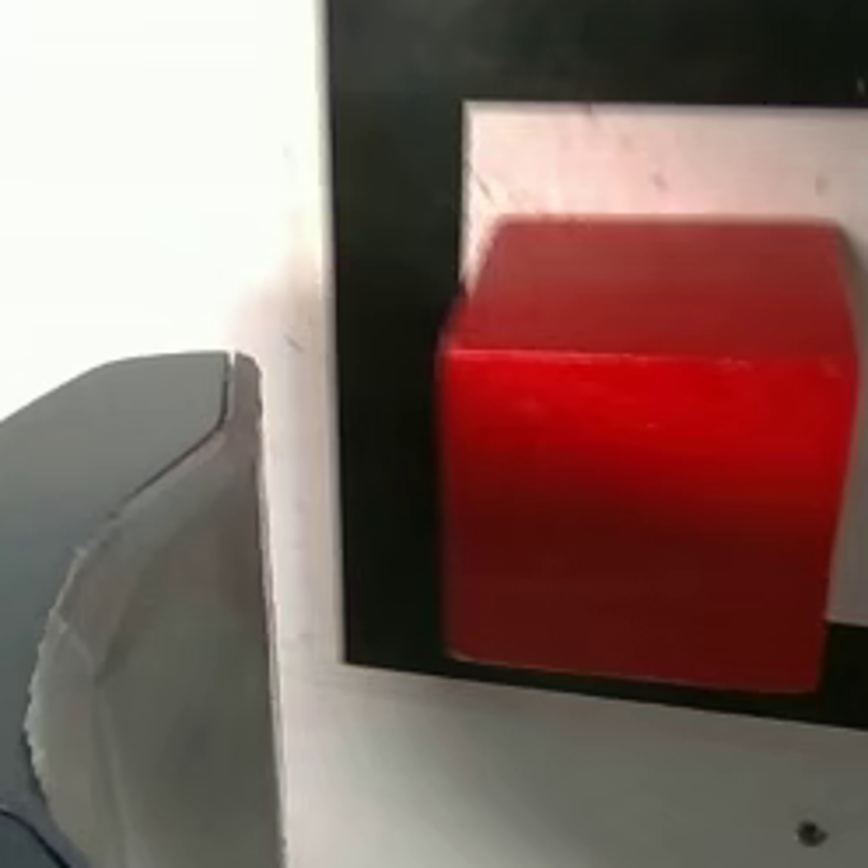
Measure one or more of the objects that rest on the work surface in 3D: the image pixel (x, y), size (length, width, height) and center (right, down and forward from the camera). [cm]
1. red cube: [645, 428]; [4.0, 4.0, 4.1]; [2.4, -0.1, 16.4] cm

